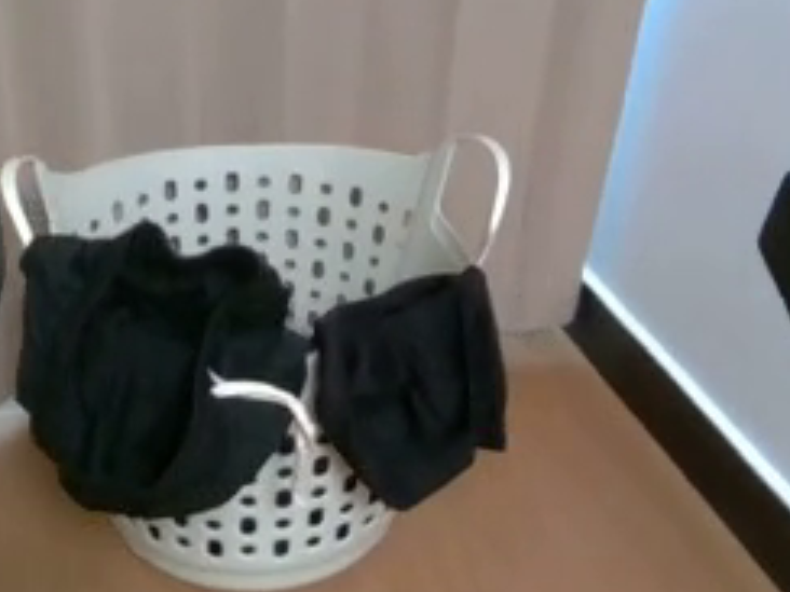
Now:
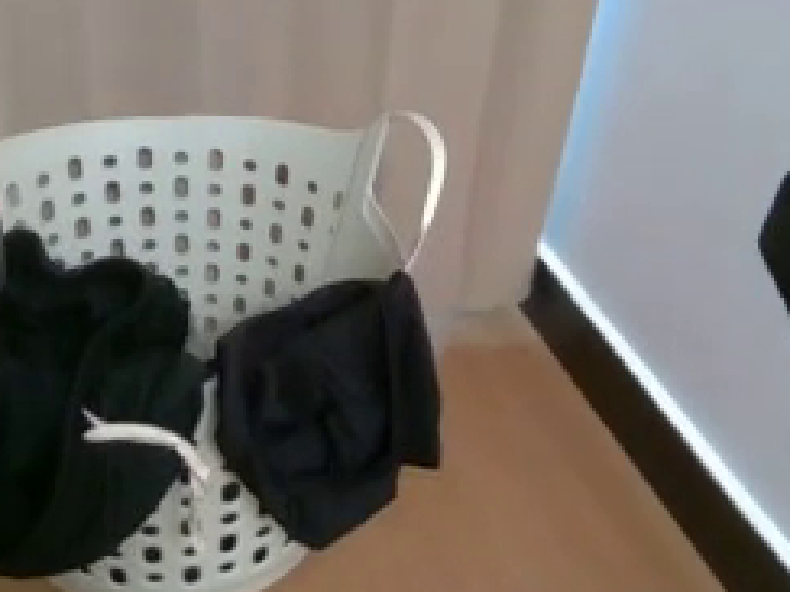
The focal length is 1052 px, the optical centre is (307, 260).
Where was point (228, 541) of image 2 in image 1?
[315, 515]
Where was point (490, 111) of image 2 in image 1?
[541, 143]
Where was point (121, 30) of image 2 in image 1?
[217, 65]
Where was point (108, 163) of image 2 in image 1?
[199, 186]
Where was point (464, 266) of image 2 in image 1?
[516, 288]
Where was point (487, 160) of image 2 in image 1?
[536, 185]
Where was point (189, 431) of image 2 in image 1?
[297, 394]
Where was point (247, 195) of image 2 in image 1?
[323, 216]
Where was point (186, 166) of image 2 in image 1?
[268, 190]
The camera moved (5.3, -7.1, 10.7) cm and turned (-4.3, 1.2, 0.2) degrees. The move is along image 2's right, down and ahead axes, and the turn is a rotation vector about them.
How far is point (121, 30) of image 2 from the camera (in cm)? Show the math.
Match in image 1: (217, 65)
Lens distortion: small
Corrected for the turn = (217, 65) rotated by (4.3, -1.2, -0.2) degrees = (192, -18)
Disparity in x = 192 − 121 = 71 px
Pixels from centre = 192 − 307 = -115 px
Depth = (focal length × move right − pixels from centre × move ahead) / disparity = (1052 × 5.3 − (-115) × 10.7) / 71 = (5575.6 − (-1230.5)) / 71 = 6806.1 / 71 = 95.9 cm
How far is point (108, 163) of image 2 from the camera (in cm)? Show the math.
Match in image 1: (199, 186)
Lens distortion: small
Corrected for the turn = (199, 186) rotated by (4.3, -1.2, -0.2) degrees = (175, 106)
Disparity in x = 175 − 108 = 67 px
Pixels from centre = 175 − 307 = -132 px
Depth = (focal length × move right − pixels from centre × move ahead) / disparity = (1052 × 5.3 − (-132) × 10.7) / 67 = (5575.6 − (-1412.4)) / 67 = 6988 / 67 = 104.3 cm
